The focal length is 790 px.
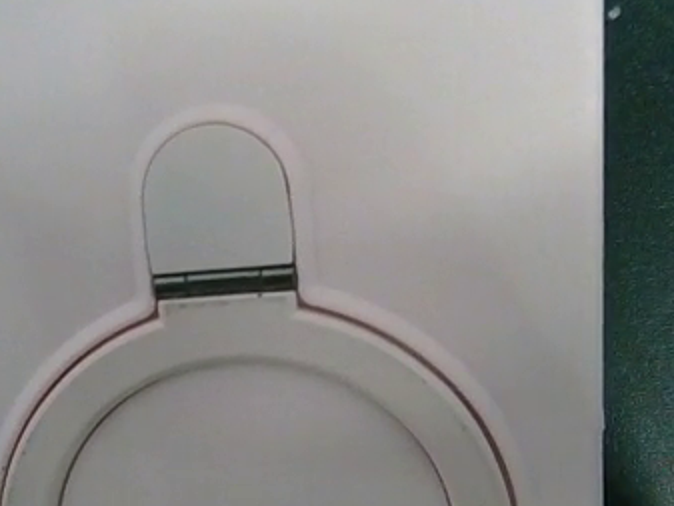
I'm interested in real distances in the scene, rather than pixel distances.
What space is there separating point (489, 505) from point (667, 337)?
1.12 inches

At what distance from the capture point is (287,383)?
83 mm

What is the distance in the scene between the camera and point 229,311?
0.266 ft

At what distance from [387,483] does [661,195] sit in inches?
1.70

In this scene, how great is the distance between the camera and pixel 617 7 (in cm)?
8.7

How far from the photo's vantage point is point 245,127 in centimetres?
8.0

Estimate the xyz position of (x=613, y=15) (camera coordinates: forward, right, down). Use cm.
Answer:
(8.7, 2.8, -2.4)

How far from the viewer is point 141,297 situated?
0.081 m

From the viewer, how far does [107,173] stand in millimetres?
79

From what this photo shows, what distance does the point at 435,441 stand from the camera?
0.083m

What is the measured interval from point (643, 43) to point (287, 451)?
0.188 feet

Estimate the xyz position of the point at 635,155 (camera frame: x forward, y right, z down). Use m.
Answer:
(0.089, 0.032, -0.010)

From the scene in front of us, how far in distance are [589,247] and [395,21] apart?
30mm

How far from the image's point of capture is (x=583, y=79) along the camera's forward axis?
0.080 m

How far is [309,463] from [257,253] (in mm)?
23

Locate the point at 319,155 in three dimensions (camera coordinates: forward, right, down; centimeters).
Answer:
(8.1, -0.2, -1.0)

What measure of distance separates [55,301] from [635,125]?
0.212 feet

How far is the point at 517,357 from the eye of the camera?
8.3cm
